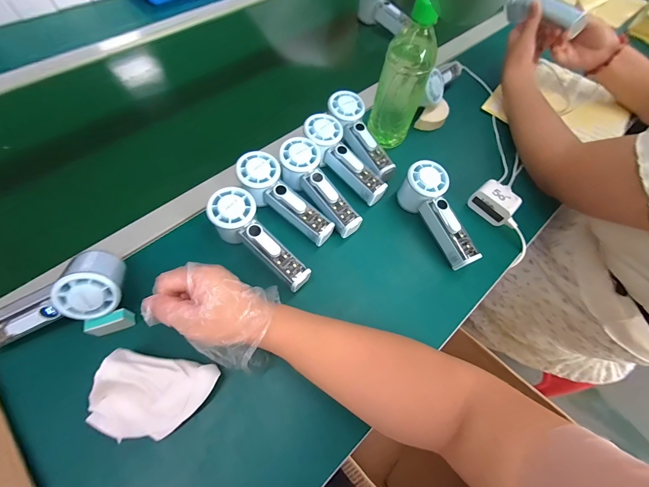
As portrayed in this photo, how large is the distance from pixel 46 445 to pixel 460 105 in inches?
30.54

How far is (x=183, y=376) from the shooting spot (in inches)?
12.08

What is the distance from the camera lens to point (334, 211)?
0.397m

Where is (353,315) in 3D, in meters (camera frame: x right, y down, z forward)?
(0.039, 0.096, 0.395)

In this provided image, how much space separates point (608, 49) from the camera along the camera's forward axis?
0.529 meters

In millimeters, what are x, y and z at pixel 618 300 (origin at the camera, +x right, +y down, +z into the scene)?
(455, 88, 456)

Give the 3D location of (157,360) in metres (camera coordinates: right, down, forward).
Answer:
(-0.174, 0.122, 0.306)

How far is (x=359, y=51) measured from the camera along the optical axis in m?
0.745

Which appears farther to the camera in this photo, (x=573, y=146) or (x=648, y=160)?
(x=573, y=146)

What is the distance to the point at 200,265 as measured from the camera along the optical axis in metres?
0.305

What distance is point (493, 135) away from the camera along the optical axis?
0.535 m

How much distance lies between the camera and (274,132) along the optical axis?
0.655 meters

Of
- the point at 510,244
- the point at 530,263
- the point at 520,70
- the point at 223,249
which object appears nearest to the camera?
the point at 223,249

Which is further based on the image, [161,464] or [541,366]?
[541,366]

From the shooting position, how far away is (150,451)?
29.6 centimetres

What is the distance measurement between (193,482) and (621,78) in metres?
0.927

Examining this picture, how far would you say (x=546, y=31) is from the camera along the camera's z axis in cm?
52.0

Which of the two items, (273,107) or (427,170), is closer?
(427,170)

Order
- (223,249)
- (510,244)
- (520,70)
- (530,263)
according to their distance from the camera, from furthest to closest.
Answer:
(530,263) > (520,70) > (510,244) > (223,249)

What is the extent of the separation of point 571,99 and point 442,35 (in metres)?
0.893

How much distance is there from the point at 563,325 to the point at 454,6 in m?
1.238

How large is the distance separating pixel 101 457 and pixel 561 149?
2.388 ft

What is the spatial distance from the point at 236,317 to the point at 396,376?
0.162 meters
